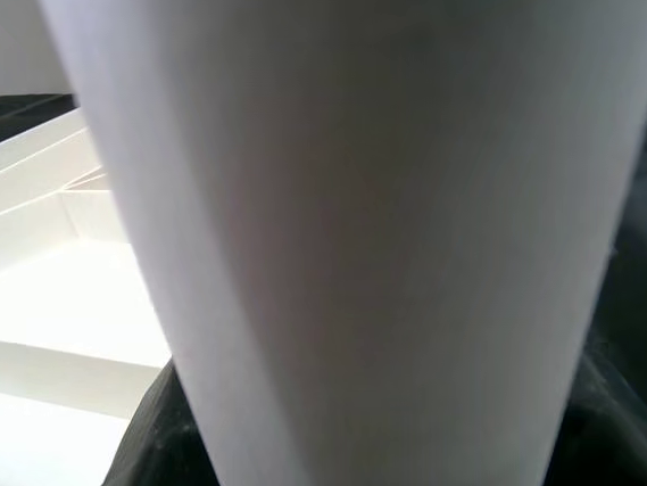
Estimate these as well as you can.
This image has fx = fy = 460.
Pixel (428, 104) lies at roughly 4.3 cm from the camera.
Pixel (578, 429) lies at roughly 6.3 cm from the camera.
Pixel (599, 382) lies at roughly 6.4 cm from the camera.
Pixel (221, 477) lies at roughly 6.6 cm from the camera.
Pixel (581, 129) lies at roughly 6.5 cm from the camera.
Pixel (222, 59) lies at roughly 4.3 cm from the camera.
